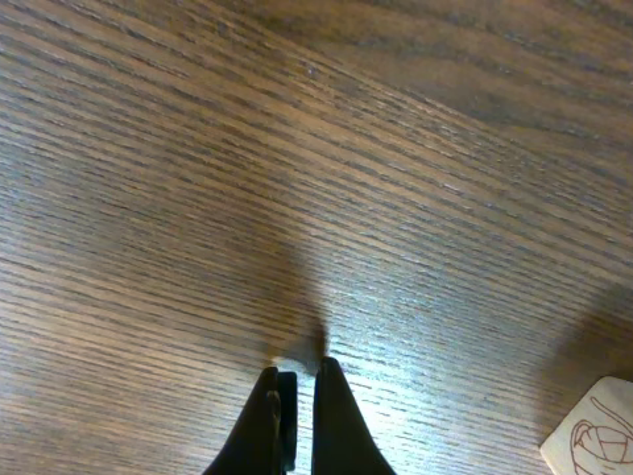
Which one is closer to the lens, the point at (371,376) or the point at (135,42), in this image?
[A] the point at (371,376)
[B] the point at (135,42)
B
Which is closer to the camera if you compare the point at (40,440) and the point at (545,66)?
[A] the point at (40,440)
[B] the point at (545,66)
B
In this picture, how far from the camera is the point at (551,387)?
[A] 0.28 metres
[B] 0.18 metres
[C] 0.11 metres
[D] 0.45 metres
C
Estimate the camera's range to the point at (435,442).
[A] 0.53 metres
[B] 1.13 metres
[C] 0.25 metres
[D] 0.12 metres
D
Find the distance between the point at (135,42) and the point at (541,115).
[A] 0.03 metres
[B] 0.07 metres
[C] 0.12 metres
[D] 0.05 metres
B
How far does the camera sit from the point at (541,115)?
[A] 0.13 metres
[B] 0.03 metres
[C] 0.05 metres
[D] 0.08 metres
D
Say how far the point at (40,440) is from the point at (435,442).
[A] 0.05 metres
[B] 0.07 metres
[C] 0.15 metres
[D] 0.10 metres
D
